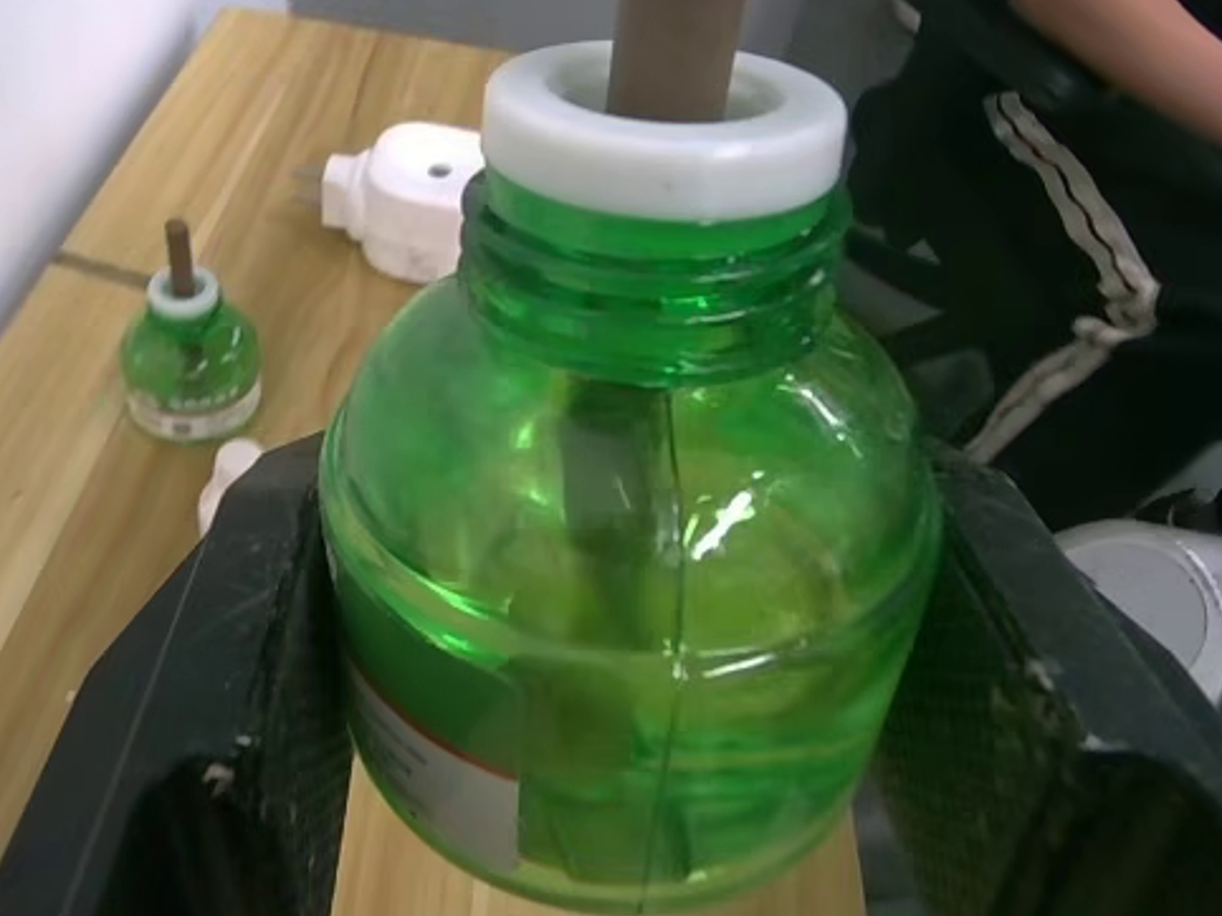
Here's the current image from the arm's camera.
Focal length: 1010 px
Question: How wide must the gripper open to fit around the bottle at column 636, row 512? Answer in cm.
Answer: around 4.2 centimeters

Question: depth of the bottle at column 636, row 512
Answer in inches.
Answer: around 2.5 inches

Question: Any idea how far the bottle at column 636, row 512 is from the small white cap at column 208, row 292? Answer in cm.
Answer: around 26.2 centimeters

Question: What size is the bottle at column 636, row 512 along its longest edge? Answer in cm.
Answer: around 6.2 centimeters

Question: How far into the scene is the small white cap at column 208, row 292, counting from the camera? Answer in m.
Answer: around 0.305 meters

